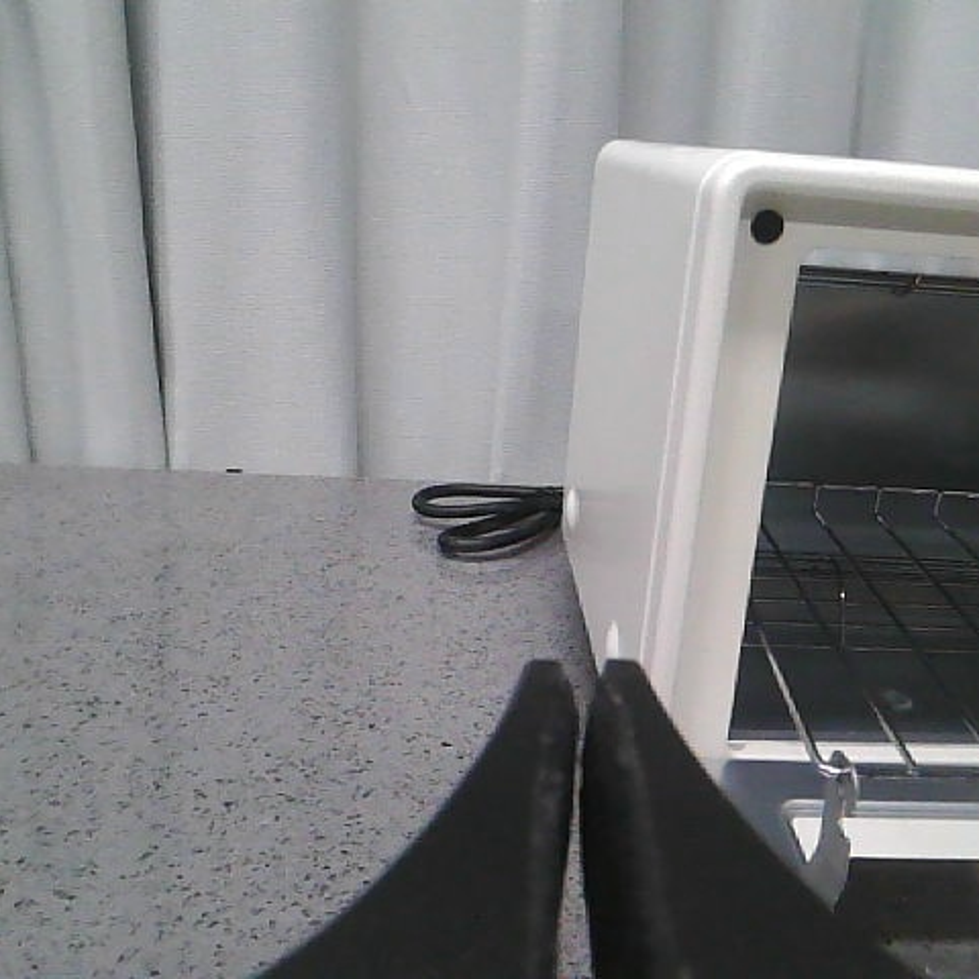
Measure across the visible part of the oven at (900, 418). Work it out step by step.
Actual size ≈ 17.0 cm
Edges: (900, 166), (900, 857)
Size in the image = 857 - 166 = 691 px
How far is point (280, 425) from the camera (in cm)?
59.4
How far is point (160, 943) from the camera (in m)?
0.26
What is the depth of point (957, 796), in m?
0.28
